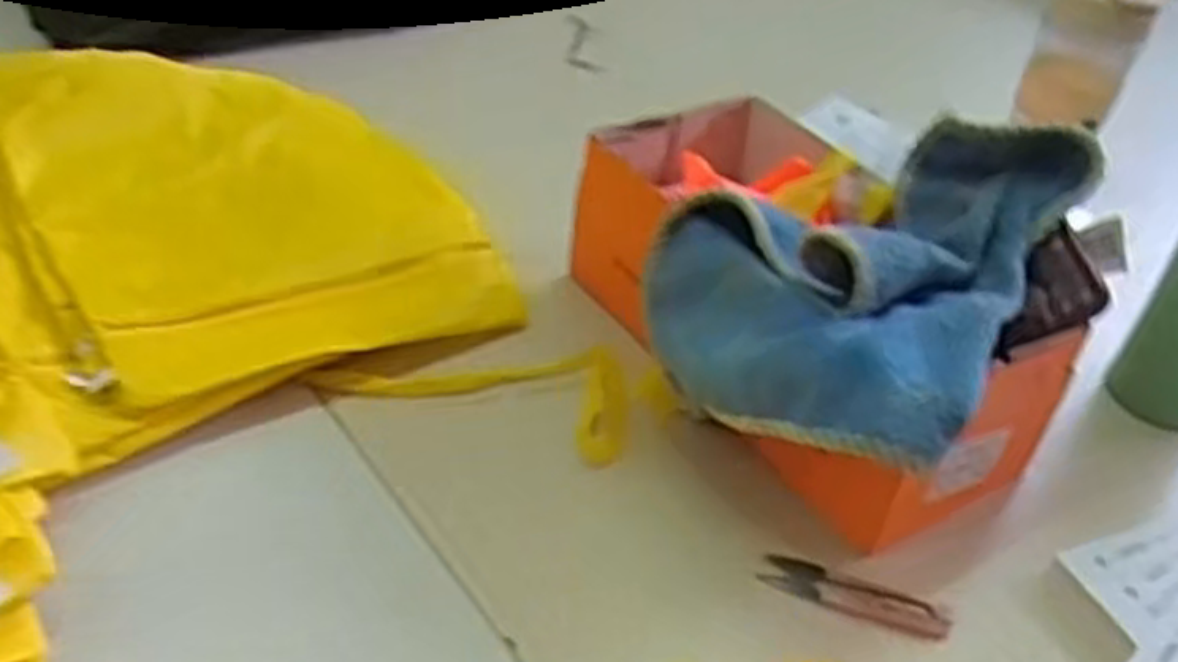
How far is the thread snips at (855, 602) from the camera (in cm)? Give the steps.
Endpoints: (768, 564), (952, 626)
Actual size ≈ 10.3 cm
Apparent size = sqrt((952 - 768)^2 + (626 - 564)^2) = 194 px
Focal length ≈ 1190 px
Distance = focal length * actual size / apparent size = 1190 * 10.3 / 194 = 63.2 cm
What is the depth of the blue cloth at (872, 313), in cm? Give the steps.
Endpoints: (653, 347), (1103, 151)
Actual size ≈ 27.7 cm
Apparent size = sqrt((1103 - 653)^2 + (347 - 151)^2) = 491 px
Distance = focal length * actual size / apparent size = 1190 * 27.7 / 491 = 67.1 cm
